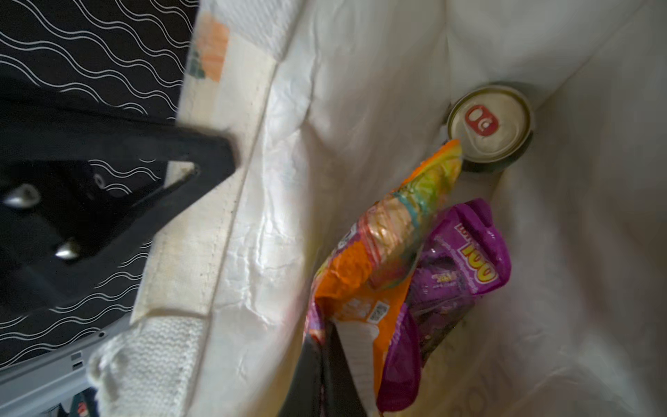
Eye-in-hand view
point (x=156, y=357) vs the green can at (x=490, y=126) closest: point (x=156, y=357)
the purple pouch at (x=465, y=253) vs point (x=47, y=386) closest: purple pouch at (x=465, y=253)
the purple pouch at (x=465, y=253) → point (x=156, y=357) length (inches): 7.8
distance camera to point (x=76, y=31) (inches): 15.1
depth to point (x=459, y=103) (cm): 19.1
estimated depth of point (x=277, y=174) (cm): 11.2
